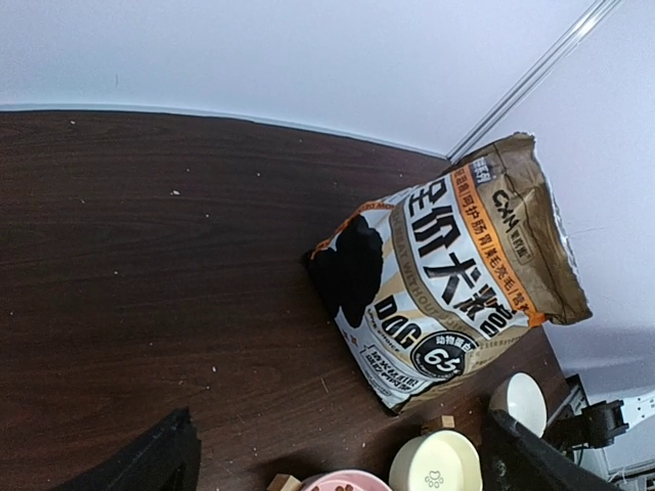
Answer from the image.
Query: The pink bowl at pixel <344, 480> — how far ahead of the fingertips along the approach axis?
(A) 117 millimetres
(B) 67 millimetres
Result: A
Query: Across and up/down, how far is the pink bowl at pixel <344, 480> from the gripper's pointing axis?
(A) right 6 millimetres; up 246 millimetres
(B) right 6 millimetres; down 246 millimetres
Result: B
